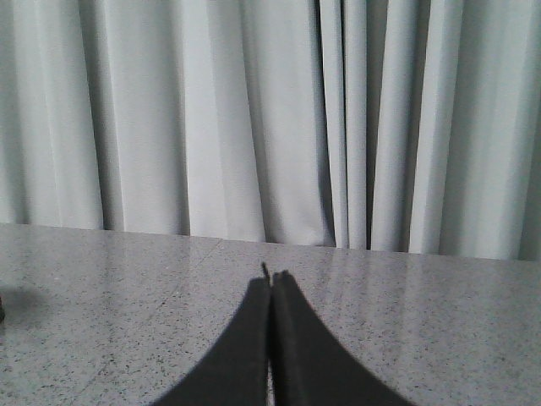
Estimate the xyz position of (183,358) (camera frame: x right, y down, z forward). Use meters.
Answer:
(-0.077, 0.141, 0.358)

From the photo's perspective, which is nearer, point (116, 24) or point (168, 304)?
point (168, 304)

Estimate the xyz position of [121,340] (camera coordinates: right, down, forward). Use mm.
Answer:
(-140, 135, 384)

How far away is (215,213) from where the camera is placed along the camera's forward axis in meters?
0.70

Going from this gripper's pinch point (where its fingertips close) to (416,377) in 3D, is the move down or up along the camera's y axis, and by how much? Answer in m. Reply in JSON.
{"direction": "down", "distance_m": 0.117}

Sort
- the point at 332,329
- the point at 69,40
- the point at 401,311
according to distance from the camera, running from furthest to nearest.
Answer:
the point at 69,40 → the point at 401,311 → the point at 332,329

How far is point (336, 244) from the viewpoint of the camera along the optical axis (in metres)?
0.71

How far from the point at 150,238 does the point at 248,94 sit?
285 mm

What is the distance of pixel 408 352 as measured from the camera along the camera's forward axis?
375mm

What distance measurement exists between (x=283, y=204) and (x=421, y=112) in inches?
10.44

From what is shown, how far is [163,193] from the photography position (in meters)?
0.71

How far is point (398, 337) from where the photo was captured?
398mm

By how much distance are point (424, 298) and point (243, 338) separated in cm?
45.4

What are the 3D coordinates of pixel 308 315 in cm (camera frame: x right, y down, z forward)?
(0.7, 2.6, 9.0)

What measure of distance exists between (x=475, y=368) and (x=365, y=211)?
0.34 metres

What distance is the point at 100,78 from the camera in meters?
0.71

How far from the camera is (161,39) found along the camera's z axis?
67.7 centimetres

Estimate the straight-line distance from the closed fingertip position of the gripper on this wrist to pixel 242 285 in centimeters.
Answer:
40.3

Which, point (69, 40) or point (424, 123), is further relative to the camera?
point (69, 40)

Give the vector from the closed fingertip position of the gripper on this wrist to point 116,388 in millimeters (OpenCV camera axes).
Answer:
(-121, 117, 202)

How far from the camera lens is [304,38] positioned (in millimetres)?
649

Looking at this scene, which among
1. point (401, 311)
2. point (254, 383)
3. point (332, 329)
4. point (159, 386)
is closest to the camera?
point (254, 383)

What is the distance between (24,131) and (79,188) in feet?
0.52

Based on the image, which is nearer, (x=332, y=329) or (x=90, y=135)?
(x=332, y=329)

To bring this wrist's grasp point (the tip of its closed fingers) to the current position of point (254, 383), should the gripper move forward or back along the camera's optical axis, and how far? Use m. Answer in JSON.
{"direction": "back", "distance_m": 0.051}

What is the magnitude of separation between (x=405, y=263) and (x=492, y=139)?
0.729ft

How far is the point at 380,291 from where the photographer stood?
19.82 inches
